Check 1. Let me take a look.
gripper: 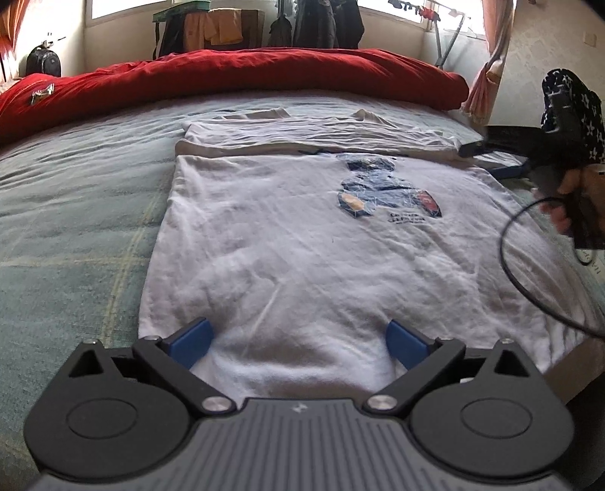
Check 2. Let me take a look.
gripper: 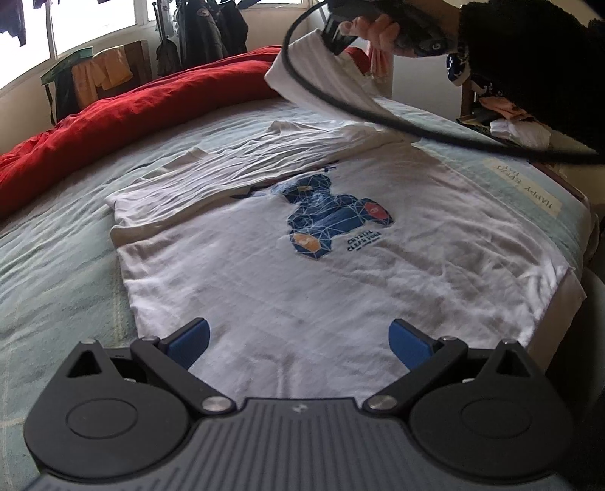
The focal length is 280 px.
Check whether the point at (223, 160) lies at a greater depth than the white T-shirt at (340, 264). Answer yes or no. Yes
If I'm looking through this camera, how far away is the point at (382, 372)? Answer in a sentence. The camera depth at the point at (382, 372) is 15.4 cm.
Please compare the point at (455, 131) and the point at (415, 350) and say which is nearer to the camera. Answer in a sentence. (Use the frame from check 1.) Depth-wise, of the point at (455, 131) and the point at (415, 350), the nearer is the point at (415, 350).
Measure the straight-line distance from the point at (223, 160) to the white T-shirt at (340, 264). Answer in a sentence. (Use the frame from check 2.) A straight line from the point at (223, 160) to the white T-shirt at (340, 264) would be 24.6 cm long.
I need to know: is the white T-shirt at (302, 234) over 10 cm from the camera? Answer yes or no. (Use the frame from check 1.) Yes
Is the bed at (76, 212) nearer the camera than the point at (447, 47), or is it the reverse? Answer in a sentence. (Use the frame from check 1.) Looking at the bed at (76, 212) and the point at (447, 47), the camera sits closer to the bed at (76, 212).
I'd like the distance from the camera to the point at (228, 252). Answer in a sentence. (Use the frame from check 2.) Judging by eye, the point at (228, 252) is 23.7 cm from the camera.
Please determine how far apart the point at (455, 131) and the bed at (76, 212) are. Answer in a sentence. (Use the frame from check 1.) Going straight from the point at (455, 131) to the bed at (76, 212) covers 74.7 cm.
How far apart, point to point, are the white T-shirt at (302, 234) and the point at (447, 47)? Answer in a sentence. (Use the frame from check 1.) Measured in 3D, the distance from the white T-shirt at (302, 234) to the point at (447, 47) is 261.6 cm.
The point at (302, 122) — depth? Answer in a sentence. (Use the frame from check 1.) The camera's distance to the point at (302, 122) comes out to 39.4 cm.
